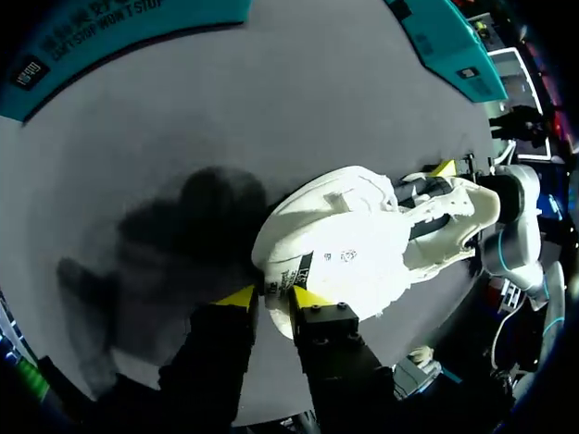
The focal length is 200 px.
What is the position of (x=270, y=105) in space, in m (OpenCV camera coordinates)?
(-0.017, -0.100, 0.156)

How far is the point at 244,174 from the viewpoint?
158mm

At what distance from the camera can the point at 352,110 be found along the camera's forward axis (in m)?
0.18

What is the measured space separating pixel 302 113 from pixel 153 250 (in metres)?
0.18

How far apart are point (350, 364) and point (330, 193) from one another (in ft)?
0.40

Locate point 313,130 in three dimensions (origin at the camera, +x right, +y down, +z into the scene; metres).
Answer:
(0.023, -0.081, 0.172)

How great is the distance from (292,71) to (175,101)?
11.5 centimetres

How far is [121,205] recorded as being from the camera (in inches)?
4.92

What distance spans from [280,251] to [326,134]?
12.5cm

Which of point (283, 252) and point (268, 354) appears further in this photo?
point (268, 354)

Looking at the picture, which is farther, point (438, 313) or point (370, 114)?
point (438, 313)

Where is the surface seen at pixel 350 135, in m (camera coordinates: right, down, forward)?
(0.064, -0.085, 0.185)

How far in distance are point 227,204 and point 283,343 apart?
16.9 cm

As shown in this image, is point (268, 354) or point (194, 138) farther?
point (268, 354)

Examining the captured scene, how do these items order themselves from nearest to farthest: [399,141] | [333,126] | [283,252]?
[283,252]
[333,126]
[399,141]

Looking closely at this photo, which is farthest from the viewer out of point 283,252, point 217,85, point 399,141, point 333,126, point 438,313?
point 438,313

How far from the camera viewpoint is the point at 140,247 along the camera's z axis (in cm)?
13.5

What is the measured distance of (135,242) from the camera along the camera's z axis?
13.3 centimetres

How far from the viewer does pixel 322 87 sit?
0.17 meters

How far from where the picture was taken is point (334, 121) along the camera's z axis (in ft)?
0.58

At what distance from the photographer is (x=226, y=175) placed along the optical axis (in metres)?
0.15

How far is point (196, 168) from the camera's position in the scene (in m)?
0.14

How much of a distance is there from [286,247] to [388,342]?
0.32m
